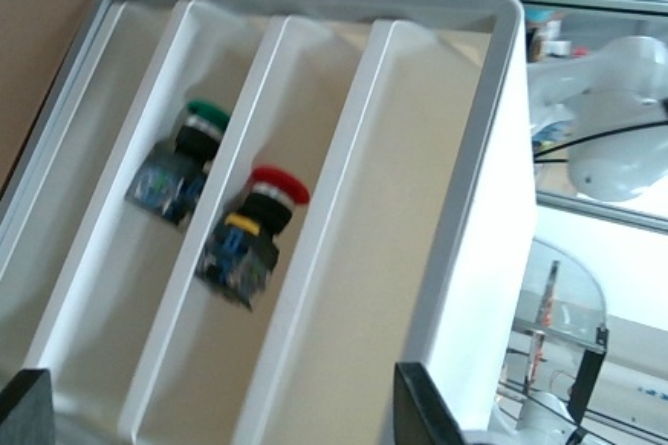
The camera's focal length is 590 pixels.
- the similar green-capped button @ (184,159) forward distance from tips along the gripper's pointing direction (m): 0.21
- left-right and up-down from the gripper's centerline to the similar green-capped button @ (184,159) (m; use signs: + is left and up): 0.04, 0.04
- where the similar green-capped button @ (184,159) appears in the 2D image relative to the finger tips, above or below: above
